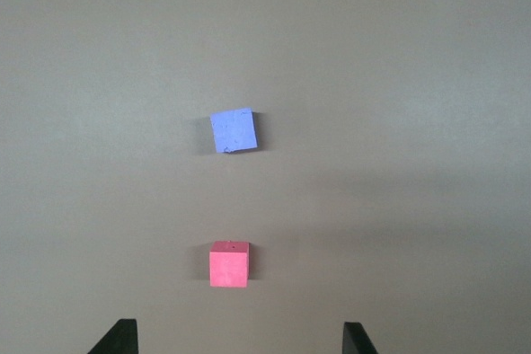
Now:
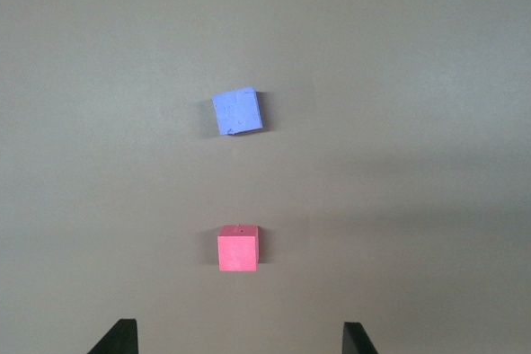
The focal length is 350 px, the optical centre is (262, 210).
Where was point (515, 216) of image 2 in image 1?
[493, 239]
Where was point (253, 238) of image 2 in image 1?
[245, 254]
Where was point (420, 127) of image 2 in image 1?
[407, 152]
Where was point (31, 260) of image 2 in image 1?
[15, 271]
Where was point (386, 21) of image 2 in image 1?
[378, 52]
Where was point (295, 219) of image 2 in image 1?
[285, 237]
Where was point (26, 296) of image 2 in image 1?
[7, 308]
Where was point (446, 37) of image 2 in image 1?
[433, 70]
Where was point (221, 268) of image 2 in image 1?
[212, 283]
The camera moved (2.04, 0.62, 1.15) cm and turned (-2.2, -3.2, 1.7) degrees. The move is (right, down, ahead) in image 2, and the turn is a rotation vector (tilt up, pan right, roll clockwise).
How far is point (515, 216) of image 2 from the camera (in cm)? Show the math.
In image 1: (493, 239)
Lens distortion: small
Corrected for the turn = (493, 239) rotated by (2.2, 3.2, -1.7) degrees = (522, 219)
Shift in x = 522 - 515 = 7 px, too small to triangulate
Estimated depth ≈ 57.4 cm
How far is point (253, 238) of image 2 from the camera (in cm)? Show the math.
In image 1: (245, 254)
Lens distortion: small
Corrected for the turn = (245, 254) rotated by (2.2, 3.2, -1.7) degrees = (266, 241)
Shift in x = 266 - 253 = 13 px
Pixels from centre = 266 - 262 = 4 px
Depth = (focal length * move right - pixels from centre * move ahead) / shift = (350 * 2.04 - 4 * 1.15) / 13 = (714 - 4.6) / 13 = 709.4 / 13 = 54.6 cm
